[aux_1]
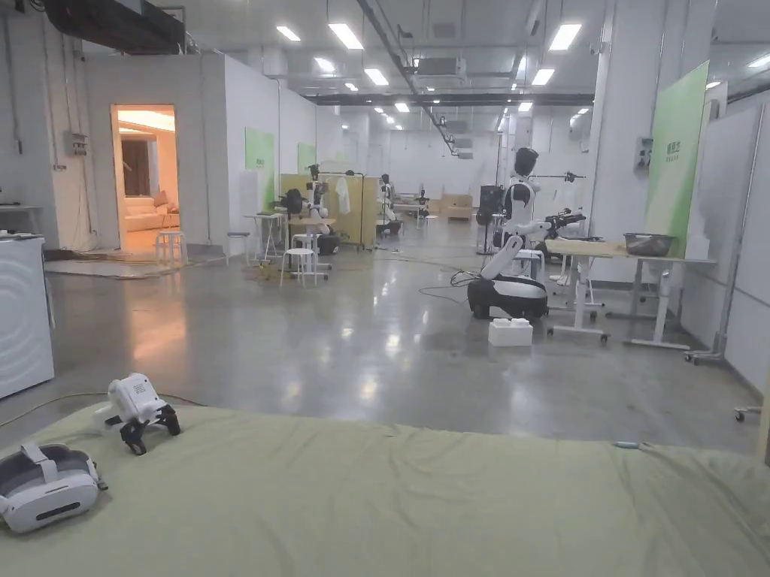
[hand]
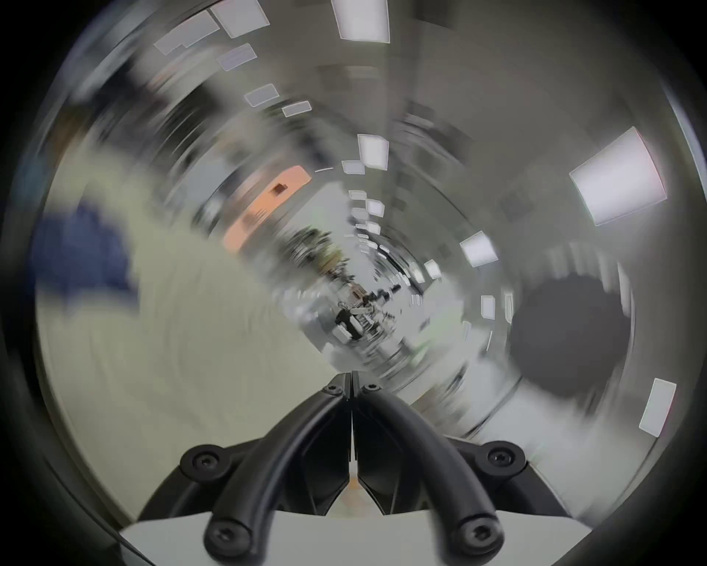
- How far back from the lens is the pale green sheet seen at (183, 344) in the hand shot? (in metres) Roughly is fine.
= 0.4
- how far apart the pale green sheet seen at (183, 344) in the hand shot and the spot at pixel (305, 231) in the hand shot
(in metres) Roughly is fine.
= 6.9
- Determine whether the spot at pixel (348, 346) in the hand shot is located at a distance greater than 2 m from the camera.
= yes
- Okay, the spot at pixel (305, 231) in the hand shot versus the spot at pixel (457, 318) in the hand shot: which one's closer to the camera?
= spot at pixel (457, 318) in the hand shot
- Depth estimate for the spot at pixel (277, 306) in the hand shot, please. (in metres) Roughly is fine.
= 1.1
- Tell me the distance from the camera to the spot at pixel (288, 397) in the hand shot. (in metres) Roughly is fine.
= 0.6
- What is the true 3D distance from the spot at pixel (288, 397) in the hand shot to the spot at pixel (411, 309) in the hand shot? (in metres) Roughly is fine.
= 5.8
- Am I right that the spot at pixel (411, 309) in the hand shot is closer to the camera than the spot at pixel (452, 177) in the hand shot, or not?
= no
